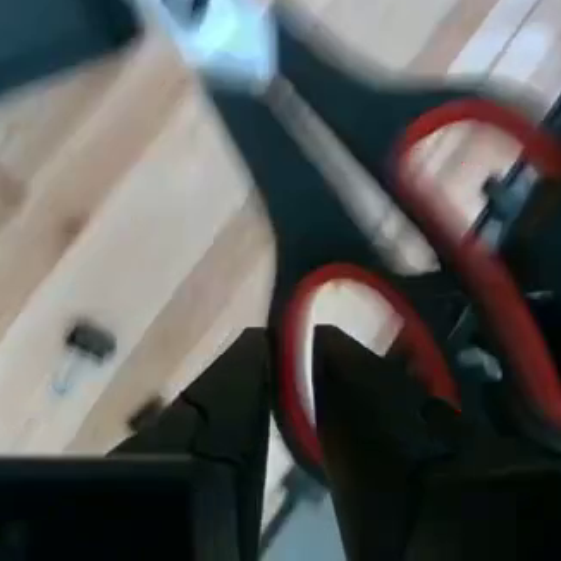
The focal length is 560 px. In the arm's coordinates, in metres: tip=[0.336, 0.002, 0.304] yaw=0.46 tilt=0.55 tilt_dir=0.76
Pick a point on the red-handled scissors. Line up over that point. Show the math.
Red-handled scissors: pixel (474, 269)
Spot straight below the gripper: (26, 210)
Offset right in the picture ≈ 0.020 m
Offset up in the picture ≈ 0.019 m (measured in the arm's xy plane; from this camera angle, the point appears below the landing spot)
Picture right, in the arm's axes = (cos(yaw), sin(yaw)) = (cos(0.46), sin(0.46)) = (0.896, 0.444)
Picture up, in the arm's axes = (-sin(yaw), cos(yaw)) = (-0.444, 0.896)
Move = offset right × picture right + offset up × picture up = 0.020 × (0.896, 0.444) + 0.019 × (-0.444, 0.896) = (0.009, 0.026) m
New position = tip + move = (0.336, 0.002) + (0.009, 0.026) = (0.345, 0.028) m
Distance to move = √(0.009² + 0.026²) = 0.028 m
Lined up already (within 0.02 m)? 0.028 ≥ 0.02, so no
